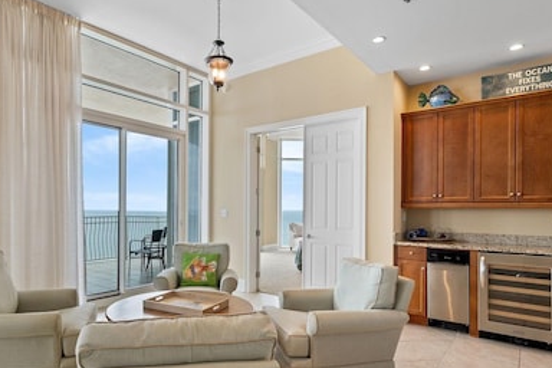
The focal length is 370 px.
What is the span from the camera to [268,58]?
5463mm

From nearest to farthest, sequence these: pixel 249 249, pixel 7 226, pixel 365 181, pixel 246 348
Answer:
pixel 246 348, pixel 7 226, pixel 365 181, pixel 249 249

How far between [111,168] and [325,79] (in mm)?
3049

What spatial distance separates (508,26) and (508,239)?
7.33 feet

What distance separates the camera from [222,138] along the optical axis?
5948 millimetres

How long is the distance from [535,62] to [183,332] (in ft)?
15.8

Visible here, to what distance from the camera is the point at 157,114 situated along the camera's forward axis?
5300 millimetres

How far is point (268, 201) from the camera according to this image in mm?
11336

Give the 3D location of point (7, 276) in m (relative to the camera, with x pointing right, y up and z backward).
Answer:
(-2.06, -0.71, -2.46)

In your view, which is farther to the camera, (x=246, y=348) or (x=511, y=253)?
(x=511, y=253)

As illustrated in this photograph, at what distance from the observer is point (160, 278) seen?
374 centimetres

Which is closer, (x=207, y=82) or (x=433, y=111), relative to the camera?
(x=433, y=111)

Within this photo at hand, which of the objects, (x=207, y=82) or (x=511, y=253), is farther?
(x=207, y=82)

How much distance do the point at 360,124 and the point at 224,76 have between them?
6.80 feet

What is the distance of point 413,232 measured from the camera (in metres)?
4.80

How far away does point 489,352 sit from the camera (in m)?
3.65

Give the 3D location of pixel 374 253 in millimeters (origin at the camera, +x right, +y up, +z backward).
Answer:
(1117, -852, -4605)

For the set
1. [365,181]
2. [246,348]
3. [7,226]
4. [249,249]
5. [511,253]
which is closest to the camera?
[246,348]

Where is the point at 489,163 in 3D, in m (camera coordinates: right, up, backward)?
(2.23, 0.20, -4.46)

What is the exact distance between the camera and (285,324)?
2.57 metres

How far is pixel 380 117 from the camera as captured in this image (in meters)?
4.67

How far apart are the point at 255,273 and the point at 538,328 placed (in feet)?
10.8

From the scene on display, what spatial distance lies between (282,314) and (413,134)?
10.0ft
